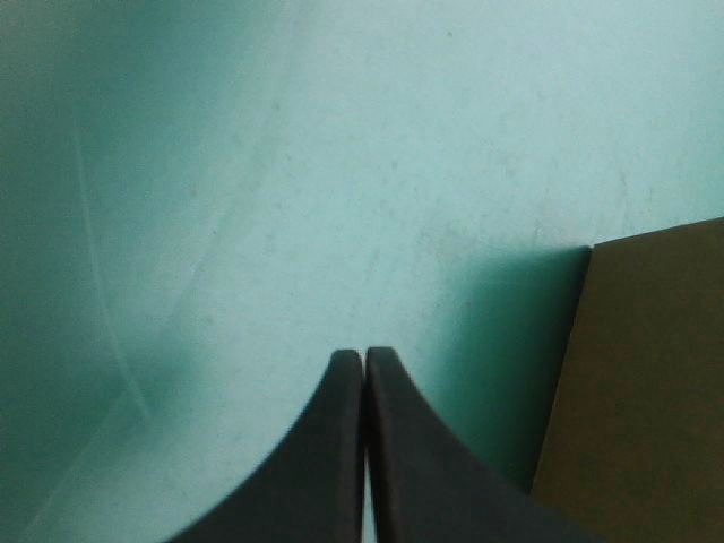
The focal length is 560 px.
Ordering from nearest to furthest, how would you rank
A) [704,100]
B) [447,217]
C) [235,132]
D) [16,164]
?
[16,164] → [235,132] → [447,217] → [704,100]

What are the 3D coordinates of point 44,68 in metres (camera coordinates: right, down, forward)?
(-0.116, -0.065, 0.209)

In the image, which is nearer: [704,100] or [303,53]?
[303,53]

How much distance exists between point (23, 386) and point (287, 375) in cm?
9.5

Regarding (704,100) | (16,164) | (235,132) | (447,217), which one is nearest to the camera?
(16,164)

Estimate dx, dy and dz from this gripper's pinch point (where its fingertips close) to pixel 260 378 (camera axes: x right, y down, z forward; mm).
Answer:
(-41, 24, 111)

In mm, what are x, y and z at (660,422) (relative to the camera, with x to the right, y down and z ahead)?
(124, 73, 232)

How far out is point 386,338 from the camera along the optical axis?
26.1cm

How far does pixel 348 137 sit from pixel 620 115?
0.672 feet

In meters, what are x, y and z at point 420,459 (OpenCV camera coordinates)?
(0.008, 0.029, 0.076)

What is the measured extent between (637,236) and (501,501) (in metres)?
0.274

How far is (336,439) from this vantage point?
82 mm

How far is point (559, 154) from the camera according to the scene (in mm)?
335

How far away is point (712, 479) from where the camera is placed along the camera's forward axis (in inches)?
7.86

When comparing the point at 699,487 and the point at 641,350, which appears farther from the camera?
the point at 641,350

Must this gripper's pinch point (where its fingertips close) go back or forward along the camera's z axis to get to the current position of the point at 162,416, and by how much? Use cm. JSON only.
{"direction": "forward", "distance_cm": 9.1}

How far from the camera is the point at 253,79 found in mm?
249

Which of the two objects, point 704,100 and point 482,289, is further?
point 704,100

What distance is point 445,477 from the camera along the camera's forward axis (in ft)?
0.233

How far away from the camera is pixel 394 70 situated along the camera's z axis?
286 millimetres

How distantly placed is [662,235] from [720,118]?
20.5cm

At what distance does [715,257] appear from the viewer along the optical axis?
244 millimetres

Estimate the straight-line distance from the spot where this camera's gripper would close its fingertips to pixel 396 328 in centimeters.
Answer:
14.6

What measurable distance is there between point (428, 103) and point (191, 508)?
21.5 cm

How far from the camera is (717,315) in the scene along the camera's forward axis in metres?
0.230

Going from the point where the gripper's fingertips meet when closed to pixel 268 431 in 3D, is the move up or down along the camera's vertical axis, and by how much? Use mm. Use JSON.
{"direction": "down", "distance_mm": 45}

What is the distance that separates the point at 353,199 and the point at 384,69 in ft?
0.235
